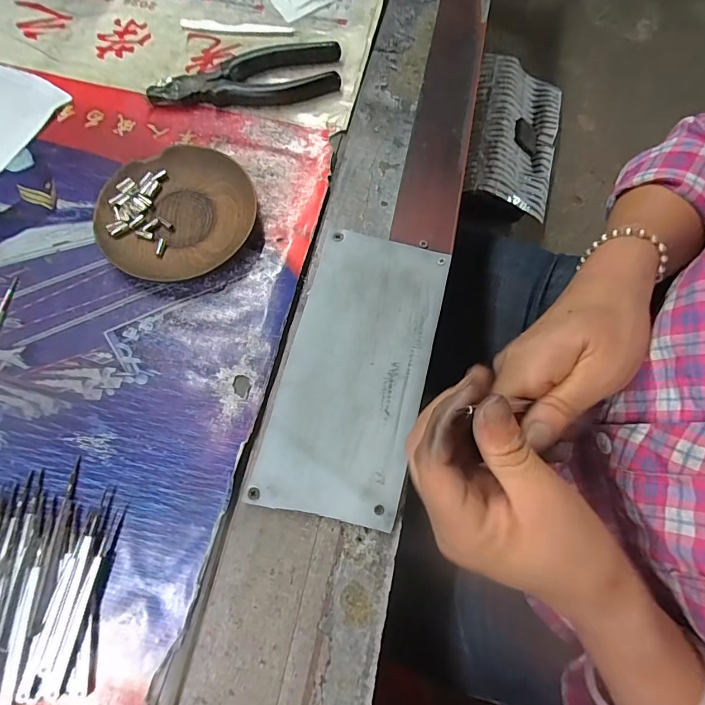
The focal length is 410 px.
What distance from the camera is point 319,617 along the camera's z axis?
24.0 centimetres

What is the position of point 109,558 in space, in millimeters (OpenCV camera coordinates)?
(-145, 123, 245)

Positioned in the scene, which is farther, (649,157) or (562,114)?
(562,114)

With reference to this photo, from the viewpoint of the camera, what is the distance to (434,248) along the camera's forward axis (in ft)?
1.025

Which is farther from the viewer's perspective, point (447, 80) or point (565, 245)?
point (565, 245)

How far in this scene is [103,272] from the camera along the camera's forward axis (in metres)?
0.303

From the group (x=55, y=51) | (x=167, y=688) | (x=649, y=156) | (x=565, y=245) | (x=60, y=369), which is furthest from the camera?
(x=565, y=245)

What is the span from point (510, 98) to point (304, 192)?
101.1 centimetres

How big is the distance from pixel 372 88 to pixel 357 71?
0.068 ft

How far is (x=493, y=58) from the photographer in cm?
106.5

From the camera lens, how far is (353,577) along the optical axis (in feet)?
0.811

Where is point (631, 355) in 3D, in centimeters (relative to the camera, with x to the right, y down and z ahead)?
(14.5, 0.2, 21.3)

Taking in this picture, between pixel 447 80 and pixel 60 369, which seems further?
pixel 447 80

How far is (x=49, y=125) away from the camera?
1.115 feet

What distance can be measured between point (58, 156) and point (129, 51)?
126mm

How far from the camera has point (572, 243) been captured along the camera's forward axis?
3.473ft

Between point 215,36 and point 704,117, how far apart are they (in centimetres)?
41.1

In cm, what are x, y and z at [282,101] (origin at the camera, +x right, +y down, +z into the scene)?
(-6.0, -21.6, 35.3)

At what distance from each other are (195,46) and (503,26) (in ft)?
4.025

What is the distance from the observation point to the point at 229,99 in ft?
1.138

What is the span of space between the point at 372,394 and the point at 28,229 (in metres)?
0.288

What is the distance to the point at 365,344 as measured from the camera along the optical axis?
28.5 cm

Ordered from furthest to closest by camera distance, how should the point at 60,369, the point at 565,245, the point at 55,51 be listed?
1. the point at 565,245
2. the point at 55,51
3. the point at 60,369
